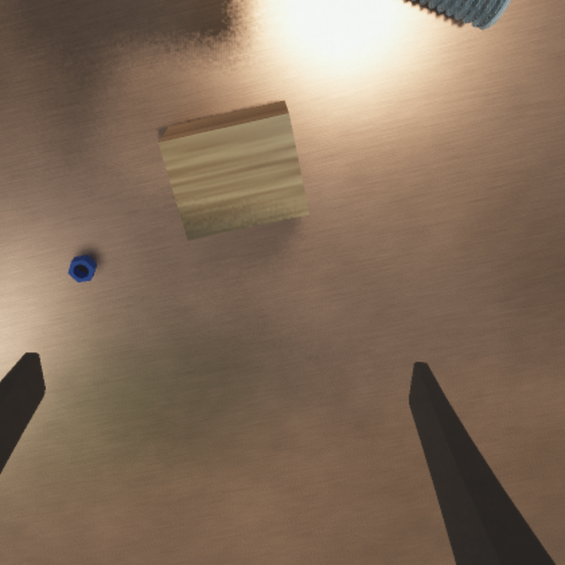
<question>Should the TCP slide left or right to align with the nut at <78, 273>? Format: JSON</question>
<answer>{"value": "left"}</answer>
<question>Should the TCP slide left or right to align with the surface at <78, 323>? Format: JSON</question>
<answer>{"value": "left"}</answer>
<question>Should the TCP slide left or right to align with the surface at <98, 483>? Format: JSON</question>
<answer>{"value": "left"}</answer>
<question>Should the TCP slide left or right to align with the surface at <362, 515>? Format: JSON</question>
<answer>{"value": "right"}</answer>
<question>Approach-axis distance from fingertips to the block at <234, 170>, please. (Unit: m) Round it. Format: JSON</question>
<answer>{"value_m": 0.08}</answer>
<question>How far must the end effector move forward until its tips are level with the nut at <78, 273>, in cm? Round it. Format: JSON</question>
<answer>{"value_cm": 10}</answer>
